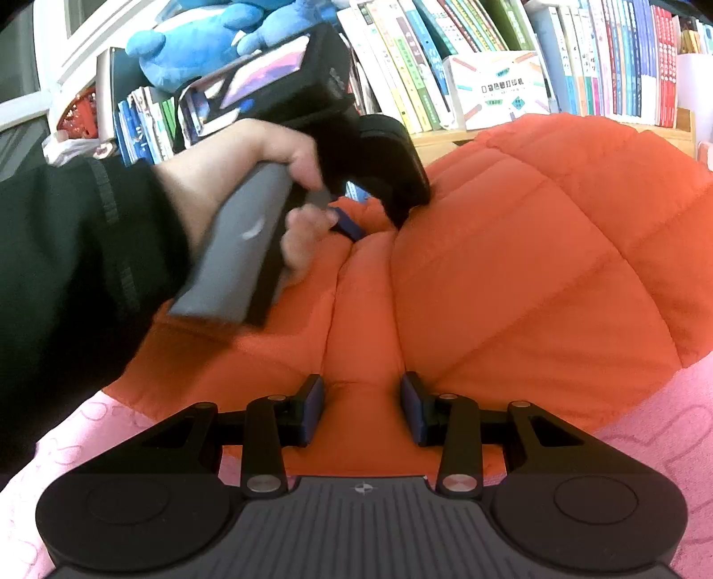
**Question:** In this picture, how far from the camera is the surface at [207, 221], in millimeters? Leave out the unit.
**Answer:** 130

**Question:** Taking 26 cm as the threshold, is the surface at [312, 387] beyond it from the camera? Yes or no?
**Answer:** no

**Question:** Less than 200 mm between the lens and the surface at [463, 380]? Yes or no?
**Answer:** yes

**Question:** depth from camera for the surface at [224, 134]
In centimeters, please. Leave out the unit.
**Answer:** 13.5

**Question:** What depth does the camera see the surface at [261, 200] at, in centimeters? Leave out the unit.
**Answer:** 14.4

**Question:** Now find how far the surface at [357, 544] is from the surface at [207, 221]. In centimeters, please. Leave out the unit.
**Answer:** 13.2

